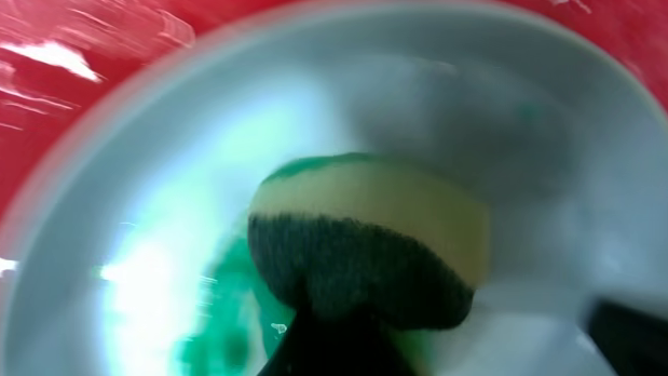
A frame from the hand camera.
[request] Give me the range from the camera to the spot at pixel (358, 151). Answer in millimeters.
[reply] Around 92 mm
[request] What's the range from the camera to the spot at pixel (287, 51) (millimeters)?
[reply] Around 80 mm
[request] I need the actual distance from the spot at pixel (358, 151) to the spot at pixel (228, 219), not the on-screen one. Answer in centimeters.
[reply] Around 3.9 cm
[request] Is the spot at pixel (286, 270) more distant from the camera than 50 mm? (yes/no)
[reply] Yes
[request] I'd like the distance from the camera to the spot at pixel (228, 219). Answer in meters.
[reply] Around 0.092 m
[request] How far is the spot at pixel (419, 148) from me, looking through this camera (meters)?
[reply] Around 0.095 m
